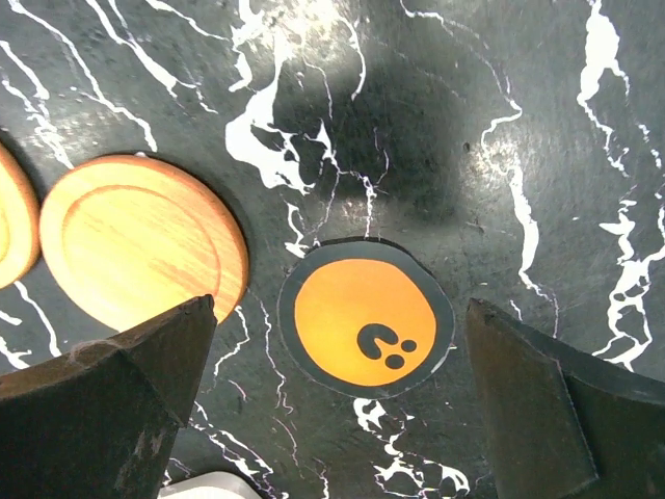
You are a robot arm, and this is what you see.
the point at 270,36-the point at 574,403 closer to camera: The point at 574,403
the point at 588,114/the point at 47,390 farther from lens: The point at 588,114
camera distance difference the point at 116,325 vs the point at 71,180: 3.4 centimeters
the point at 80,287 depth: 21.2 centimeters
the point at 574,403 / the point at 47,390 distance: 8.7 centimeters
estimated 3D distance, the point at 80,287 to the point at 71,180: 5.3 centimeters
